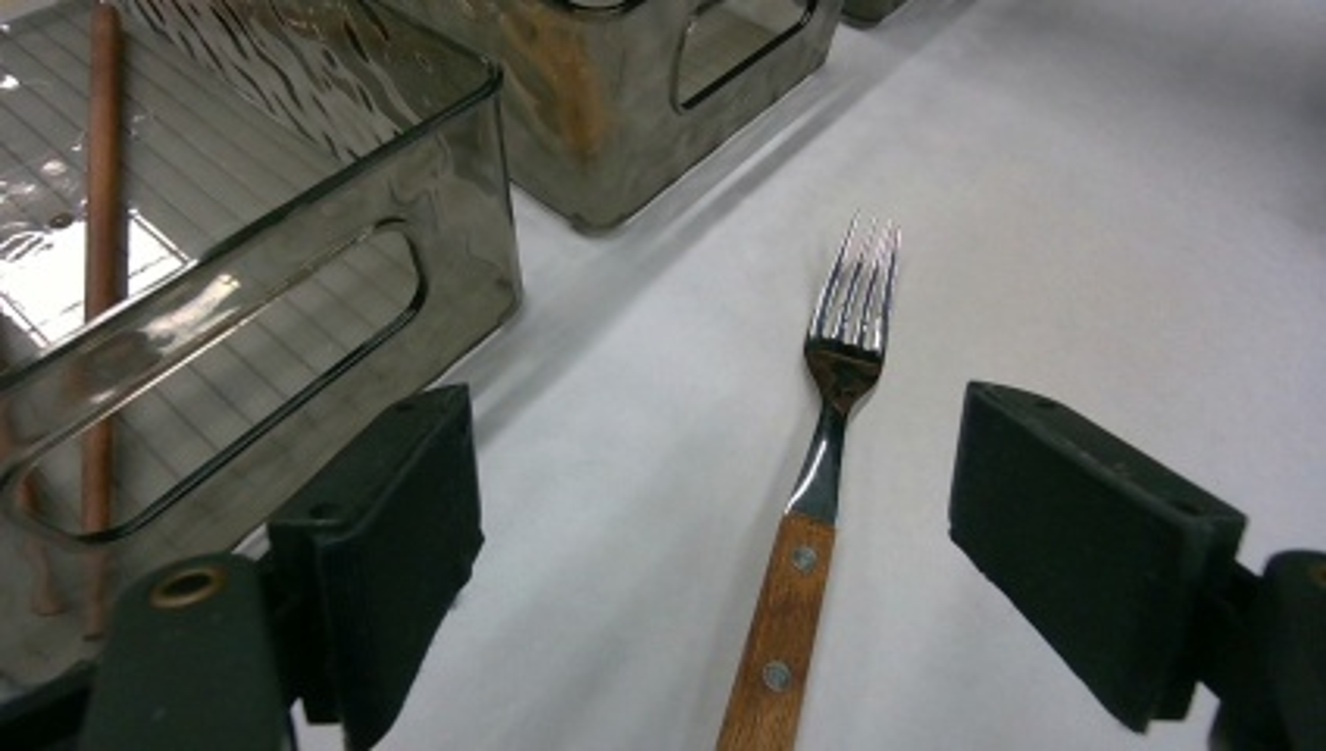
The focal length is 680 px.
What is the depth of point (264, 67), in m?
0.223
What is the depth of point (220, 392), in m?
0.181
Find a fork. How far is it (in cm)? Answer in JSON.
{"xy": [855, 308], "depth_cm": 21.6}
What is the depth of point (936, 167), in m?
0.260
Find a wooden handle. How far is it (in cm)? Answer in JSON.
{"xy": [761, 718], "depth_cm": 14.0}
